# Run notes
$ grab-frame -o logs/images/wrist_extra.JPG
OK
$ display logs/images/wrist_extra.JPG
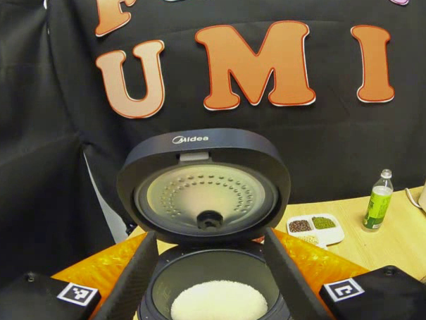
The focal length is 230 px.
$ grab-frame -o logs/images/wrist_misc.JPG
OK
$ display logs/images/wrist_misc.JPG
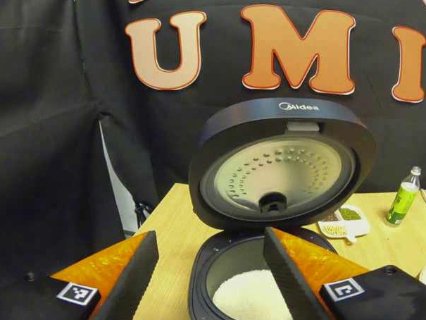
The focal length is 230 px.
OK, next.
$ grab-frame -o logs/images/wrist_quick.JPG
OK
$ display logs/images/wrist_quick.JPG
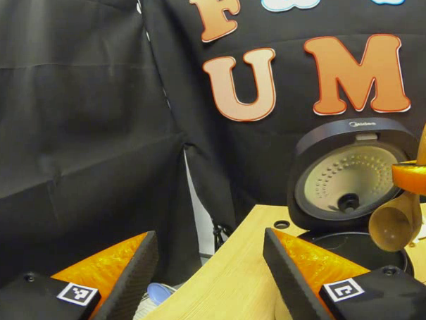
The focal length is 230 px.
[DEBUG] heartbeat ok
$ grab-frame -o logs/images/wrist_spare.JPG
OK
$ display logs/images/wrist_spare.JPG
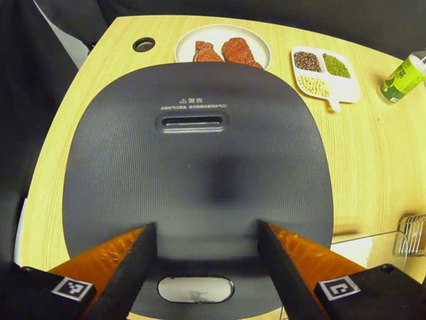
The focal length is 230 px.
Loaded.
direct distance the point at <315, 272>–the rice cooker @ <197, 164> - 0.11 meters
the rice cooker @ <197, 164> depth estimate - 0.17 meters
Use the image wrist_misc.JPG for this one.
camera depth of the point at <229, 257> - 0.34 meters
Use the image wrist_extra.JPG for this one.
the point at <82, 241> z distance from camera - 0.89 meters
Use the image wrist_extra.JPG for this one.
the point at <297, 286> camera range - 0.08 meters
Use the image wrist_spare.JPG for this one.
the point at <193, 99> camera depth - 0.18 meters
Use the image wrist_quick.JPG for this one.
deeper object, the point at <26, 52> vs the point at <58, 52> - the point at <58, 52>
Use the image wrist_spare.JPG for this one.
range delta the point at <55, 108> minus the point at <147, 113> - 0.65 meters
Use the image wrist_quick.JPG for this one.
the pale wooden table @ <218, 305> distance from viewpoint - 0.38 meters
